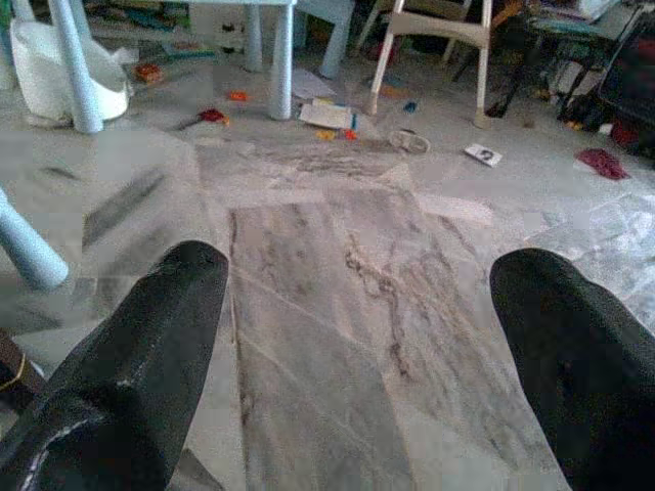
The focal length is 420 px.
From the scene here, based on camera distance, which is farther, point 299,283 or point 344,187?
point 344,187

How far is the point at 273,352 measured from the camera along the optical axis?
2.954 feet

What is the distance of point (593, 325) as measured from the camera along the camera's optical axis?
0.222 feet

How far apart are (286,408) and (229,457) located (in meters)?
0.134

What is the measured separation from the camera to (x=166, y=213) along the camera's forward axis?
3.677ft

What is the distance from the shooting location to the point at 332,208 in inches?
49.66

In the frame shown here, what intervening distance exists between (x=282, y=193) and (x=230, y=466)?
2.511 feet

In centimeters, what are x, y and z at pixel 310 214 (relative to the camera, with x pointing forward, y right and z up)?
(122.5, -6.5, 10.1)

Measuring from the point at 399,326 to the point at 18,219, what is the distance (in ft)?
2.728

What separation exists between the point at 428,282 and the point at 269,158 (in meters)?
0.662

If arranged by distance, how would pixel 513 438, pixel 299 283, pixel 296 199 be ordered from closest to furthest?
1. pixel 513 438
2. pixel 299 283
3. pixel 296 199

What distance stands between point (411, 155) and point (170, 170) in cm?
84.8

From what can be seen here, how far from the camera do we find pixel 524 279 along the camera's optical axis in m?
0.087

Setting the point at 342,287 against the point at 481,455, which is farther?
the point at 342,287

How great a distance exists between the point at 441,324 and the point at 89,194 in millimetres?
991

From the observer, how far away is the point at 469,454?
833mm

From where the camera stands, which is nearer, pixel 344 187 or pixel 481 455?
pixel 481 455

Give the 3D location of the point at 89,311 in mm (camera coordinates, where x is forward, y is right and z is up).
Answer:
(884, -521, -133)

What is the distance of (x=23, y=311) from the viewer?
862 mm

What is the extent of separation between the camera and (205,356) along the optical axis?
0.088 meters

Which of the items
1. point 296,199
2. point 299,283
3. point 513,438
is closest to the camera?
point 513,438

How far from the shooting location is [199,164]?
1290mm

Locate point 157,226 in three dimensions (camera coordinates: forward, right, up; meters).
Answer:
(1.082, -0.459, 0.059)
